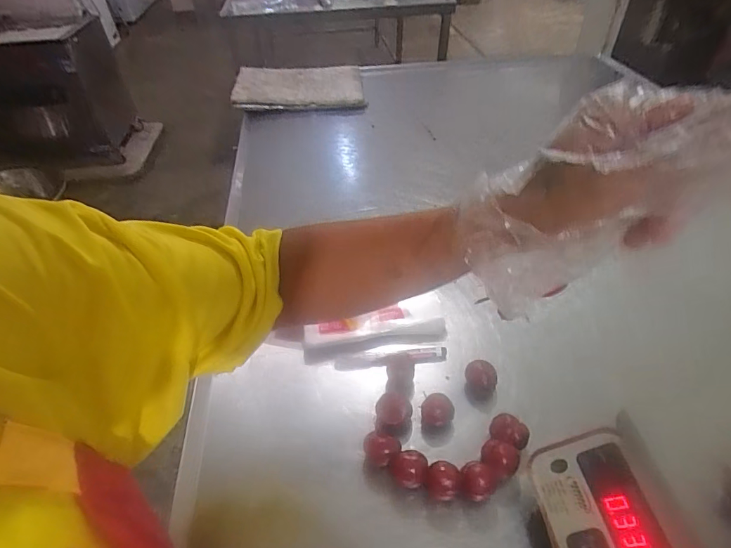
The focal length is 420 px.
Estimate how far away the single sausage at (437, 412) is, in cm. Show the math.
Endpoints: (438, 392), (438, 428)
True span ≈ 3.9 cm
Span in pixels = 428 - 392 = 36 px
Depth = focal length × true span / span in pixels = 420 × 3.9 / 36 = 45.5 cm
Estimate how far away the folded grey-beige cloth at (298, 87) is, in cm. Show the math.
Endpoints: (232, 89), (362, 88)
True span ≈ 34.7 cm
Span in pixels = √((362 - 232)² + (89 - 88)²) = 130 px
Depth = focal length × true span / span in pixels = 420 × 34.7 / 130 = 112.1 cm
